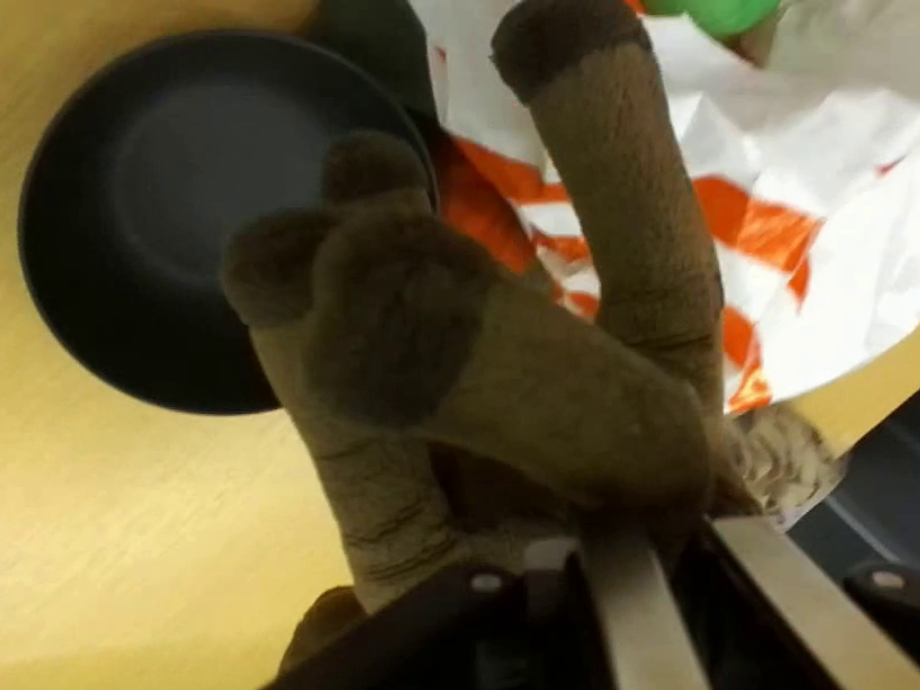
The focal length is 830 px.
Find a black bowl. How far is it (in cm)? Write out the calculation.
Position in the image: (187, 139)
Opposite edges: (92, 371), (313, 45)
Size in the image = sqrt((313 - 92)**2 + (371 - 45)**2) = 394 px
Actual size ~ 16.3 cm
Depth = focal length * actual size / size in the image = 830 * 16.3 / 394 = 34.3 cm
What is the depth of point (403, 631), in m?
0.106
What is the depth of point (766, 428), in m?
0.498
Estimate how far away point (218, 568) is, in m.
0.539
